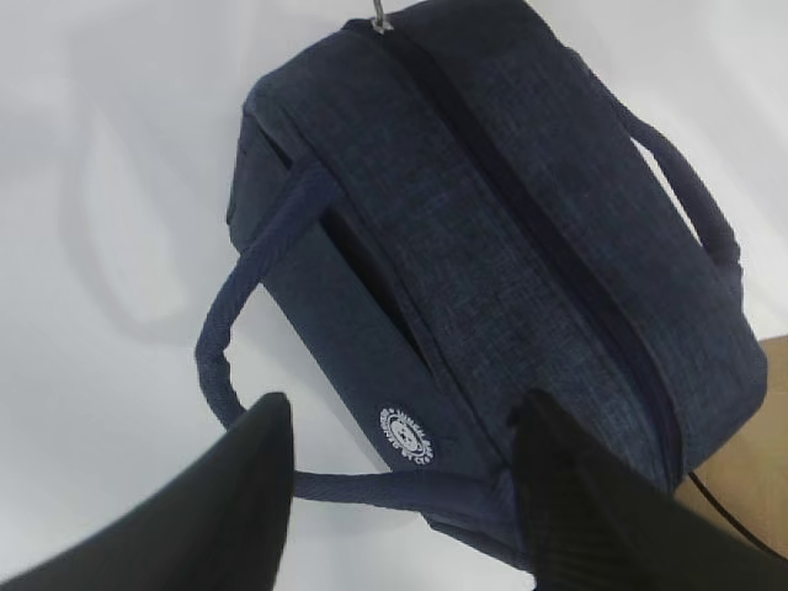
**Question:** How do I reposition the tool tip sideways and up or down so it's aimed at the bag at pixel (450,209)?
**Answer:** Move the gripper 1.5 cm right and 2.4 cm up.

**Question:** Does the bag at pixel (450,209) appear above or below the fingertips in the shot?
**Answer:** The bag at pixel (450,209) appears above the fingertips in the shot.

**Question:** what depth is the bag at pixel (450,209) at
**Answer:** 18.9 cm from the camera.

